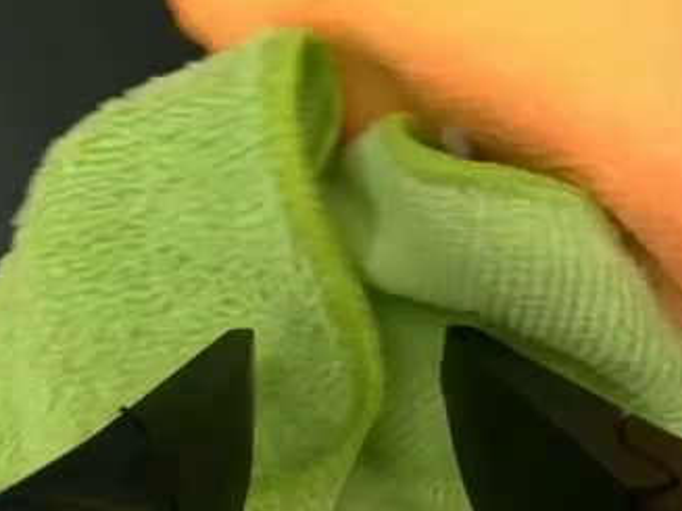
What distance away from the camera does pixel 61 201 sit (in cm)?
12.5

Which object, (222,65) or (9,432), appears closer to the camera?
(222,65)

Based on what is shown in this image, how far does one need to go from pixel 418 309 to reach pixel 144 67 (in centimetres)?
8.3

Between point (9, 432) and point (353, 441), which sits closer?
point (353, 441)

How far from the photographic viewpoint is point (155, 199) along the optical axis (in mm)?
118

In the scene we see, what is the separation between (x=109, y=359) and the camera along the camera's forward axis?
12.5 cm

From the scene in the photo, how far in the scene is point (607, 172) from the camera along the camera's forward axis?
0.099m

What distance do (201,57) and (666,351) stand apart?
0.346 feet

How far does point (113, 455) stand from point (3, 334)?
8.8 centimetres

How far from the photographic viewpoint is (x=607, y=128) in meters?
0.098

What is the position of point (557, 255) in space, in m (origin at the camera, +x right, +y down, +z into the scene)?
(0.030, 0.000, 0.097)

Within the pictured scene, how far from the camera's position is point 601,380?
0.336 feet

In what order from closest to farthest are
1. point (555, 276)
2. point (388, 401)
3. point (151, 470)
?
point (151, 470)
point (555, 276)
point (388, 401)

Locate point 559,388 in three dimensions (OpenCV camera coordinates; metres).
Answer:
(0.026, 0.016, 0.083)

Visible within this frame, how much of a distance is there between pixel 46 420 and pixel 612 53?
4.71 inches

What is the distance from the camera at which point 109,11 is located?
145 millimetres

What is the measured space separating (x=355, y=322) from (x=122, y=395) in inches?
1.92

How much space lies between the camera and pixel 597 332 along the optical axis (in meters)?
0.098

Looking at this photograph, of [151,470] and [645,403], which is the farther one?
[645,403]

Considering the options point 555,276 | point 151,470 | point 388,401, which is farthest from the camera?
point 388,401

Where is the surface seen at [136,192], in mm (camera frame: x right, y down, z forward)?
(-37, -11, 120)

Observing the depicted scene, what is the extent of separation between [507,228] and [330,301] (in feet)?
0.097

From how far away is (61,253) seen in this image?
0.413ft
